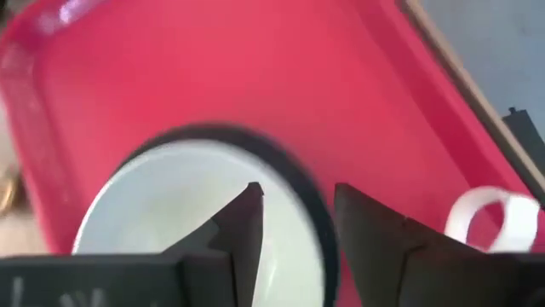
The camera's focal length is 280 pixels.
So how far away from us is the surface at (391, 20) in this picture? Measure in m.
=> It's about 0.22 m away.
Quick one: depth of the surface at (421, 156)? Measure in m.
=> The depth is 0.22 m.
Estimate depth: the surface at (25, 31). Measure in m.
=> I'd say 0.29 m.
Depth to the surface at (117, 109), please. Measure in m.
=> Roughly 0.27 m from the viewpoint.
